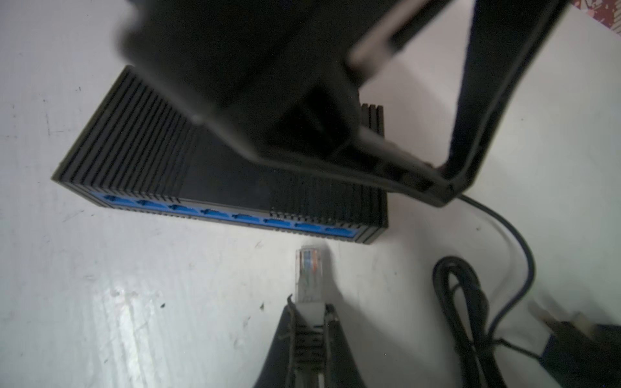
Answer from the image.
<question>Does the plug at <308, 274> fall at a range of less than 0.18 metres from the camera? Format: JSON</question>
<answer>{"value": true}</answer>
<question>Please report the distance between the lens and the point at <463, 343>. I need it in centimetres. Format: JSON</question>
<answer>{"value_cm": 9.7}</answer>
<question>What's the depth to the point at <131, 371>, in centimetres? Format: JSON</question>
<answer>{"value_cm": 8.7}</answer>
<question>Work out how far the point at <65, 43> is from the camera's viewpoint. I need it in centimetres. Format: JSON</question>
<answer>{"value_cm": 15.4}</answer>
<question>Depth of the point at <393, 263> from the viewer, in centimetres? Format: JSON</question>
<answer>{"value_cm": 11.3}</answer>
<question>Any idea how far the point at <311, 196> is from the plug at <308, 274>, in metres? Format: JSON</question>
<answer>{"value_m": 0.031}</answer>
